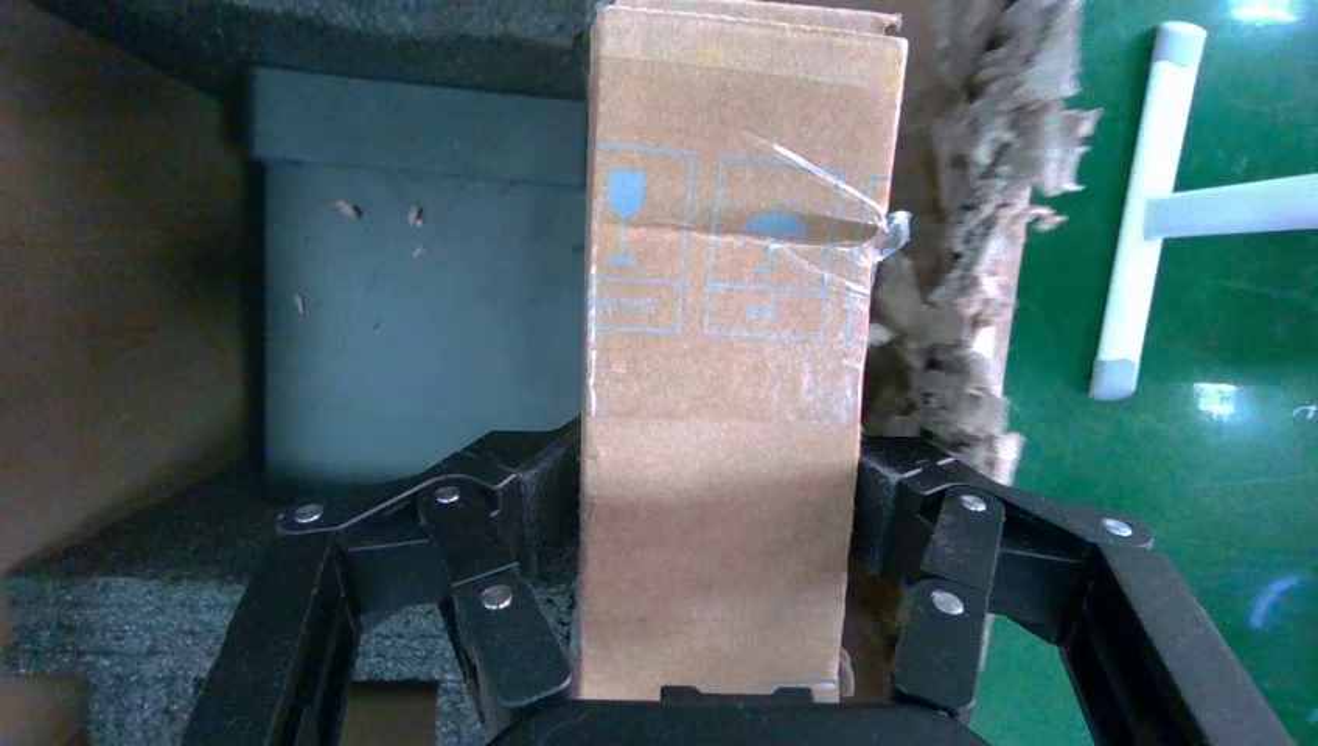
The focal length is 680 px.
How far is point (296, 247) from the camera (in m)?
0.334
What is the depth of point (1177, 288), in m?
0.368
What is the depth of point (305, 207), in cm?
33.0
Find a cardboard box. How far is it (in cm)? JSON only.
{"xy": [743, 89], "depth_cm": 11.3}
